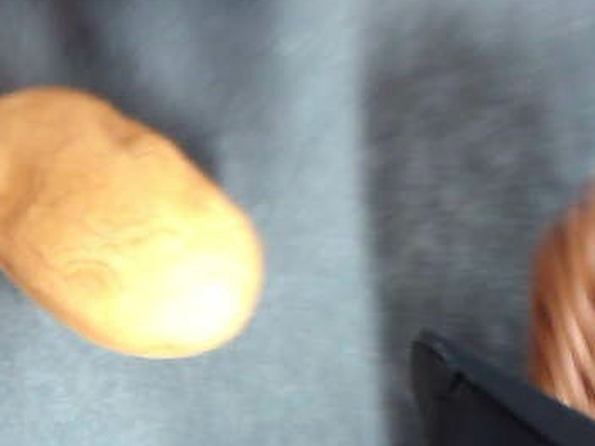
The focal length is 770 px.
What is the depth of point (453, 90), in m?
0.322
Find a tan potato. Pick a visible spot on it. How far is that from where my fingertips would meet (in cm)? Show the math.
Where the fingertips would meet: pixel (188, 360), depth ≈ 13.3 cm
Tan potato: pixel (83, 203), depth ≈ 20.4 cm
Forward = object depth - fingertip depth = 20.4 - 13.3 = 7.1 cm
Right of the fingertips ≈ -2.8 cm
Down from the fingertips ≈ -2.7 cm
Distance = √(forward² + right² + down²) = √(7.1² + (-2.8)² + (-2.7)²) = 8.1 cm
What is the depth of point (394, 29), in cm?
31.6
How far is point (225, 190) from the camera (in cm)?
28.0
